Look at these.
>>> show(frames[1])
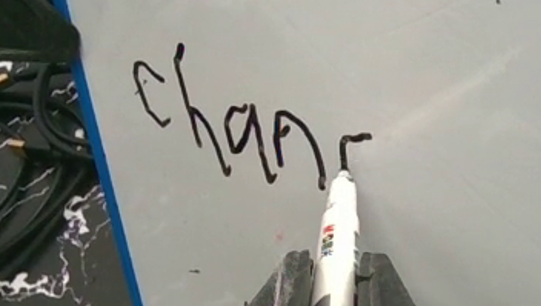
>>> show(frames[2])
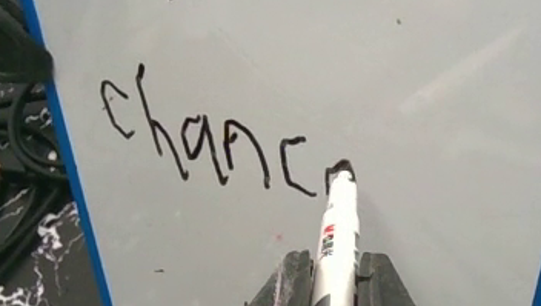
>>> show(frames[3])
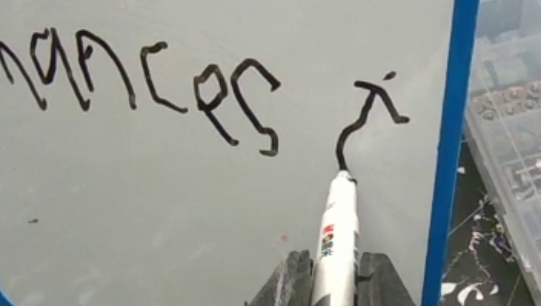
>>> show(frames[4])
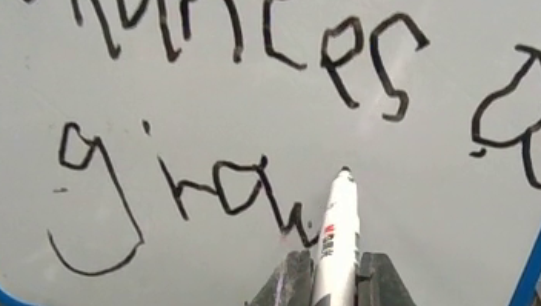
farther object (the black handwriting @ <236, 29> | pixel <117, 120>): pixel <117, 120>
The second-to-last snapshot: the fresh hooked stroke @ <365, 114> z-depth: 18.8 centimetres
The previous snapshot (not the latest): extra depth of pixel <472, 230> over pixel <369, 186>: 14.1 centimetres
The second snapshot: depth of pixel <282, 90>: 22.3 centimetres
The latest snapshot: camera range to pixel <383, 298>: 10.7 centimetres
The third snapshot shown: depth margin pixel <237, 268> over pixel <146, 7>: 4.5 centimetres
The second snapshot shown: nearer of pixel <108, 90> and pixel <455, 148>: pixel <455, 148>
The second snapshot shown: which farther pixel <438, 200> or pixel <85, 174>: pixel <85, 174>
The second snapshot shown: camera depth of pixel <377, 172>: 21.8 centimetres
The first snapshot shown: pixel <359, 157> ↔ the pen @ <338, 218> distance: 3.6 centimetres
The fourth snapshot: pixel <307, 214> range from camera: 22.1 centimetres
